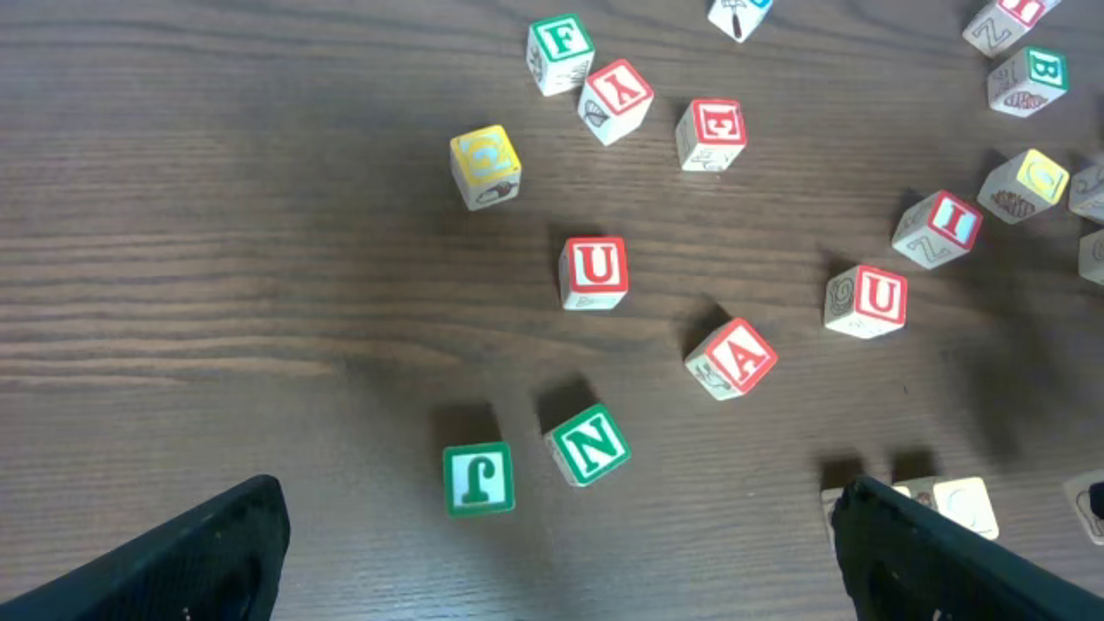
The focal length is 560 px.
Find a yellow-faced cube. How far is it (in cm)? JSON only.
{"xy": [485, 163], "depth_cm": 29.5}
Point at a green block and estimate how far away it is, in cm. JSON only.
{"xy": [476, 463], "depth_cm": 25.3}
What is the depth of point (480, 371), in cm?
29.5
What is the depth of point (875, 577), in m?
0.081
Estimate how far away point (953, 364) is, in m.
0.336
